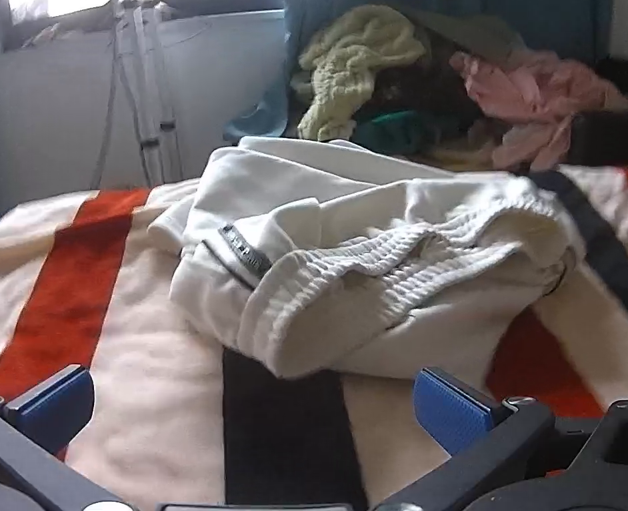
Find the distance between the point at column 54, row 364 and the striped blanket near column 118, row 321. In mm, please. about 80 millimeters
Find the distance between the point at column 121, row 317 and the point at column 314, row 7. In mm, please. about 1342 millimeters
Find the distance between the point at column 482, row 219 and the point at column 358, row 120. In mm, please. about 934 millimeters
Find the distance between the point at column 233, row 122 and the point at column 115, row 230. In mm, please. about 1012 millimeters
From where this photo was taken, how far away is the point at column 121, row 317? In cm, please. about 45 centimeters
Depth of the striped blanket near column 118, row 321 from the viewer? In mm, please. about 445 millimeters
